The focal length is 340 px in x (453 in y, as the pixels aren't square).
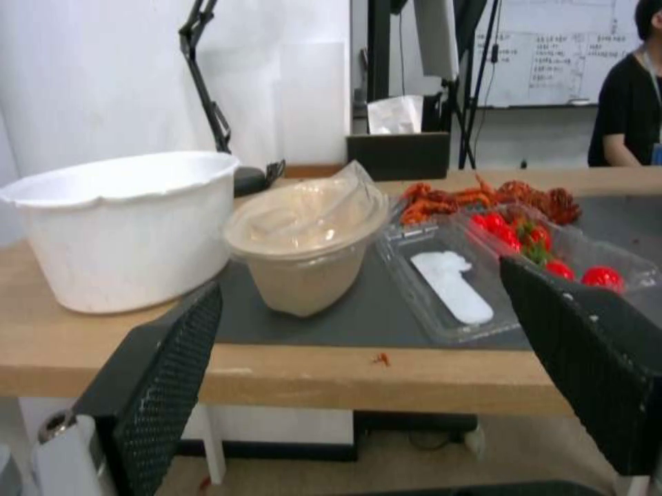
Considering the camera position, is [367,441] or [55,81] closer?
[55,81]

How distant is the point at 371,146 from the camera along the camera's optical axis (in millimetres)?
751

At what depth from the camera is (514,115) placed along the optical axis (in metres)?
2.77

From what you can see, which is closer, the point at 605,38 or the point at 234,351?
the point at 234,351

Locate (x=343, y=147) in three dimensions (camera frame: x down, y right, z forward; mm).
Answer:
(-193, 31, 831)

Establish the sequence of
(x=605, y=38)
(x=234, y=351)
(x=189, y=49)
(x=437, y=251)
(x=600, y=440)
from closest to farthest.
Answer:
(x=600, y=440) < (x=234, y=351) < (x=437, y=251) < (x=189, y=49) < (x=605, y=38)

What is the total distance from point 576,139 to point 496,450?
2509 millimetres

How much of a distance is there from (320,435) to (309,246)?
1.02 metres

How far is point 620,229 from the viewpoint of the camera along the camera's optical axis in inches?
18.75

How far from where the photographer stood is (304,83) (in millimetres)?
789

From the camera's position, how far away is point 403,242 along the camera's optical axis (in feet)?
1.44

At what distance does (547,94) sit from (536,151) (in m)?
0.42

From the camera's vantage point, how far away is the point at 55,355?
0.30m

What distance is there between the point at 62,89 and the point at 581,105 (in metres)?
3.14

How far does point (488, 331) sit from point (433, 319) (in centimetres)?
4.5

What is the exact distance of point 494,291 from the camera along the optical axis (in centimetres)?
32.7

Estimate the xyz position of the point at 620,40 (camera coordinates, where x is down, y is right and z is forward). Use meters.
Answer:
(-1.146, 2.097, 2.397)

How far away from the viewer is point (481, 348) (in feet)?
0.90

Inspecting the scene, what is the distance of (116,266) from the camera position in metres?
0.32

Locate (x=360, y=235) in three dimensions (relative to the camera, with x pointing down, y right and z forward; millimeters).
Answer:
(-11, 25, 287)

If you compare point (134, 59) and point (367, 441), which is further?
point (367, 441)

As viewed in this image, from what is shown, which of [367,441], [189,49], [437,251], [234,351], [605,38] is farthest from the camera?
[605,38]

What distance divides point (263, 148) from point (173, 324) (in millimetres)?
833
